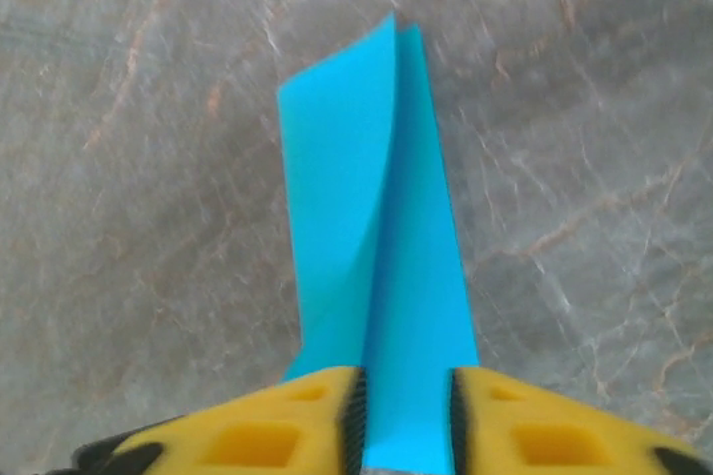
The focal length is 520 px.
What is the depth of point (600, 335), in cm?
17.8
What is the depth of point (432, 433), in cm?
21.6
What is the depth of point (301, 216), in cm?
26.6
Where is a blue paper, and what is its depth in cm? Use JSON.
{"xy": [379, 273], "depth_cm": 23.2}
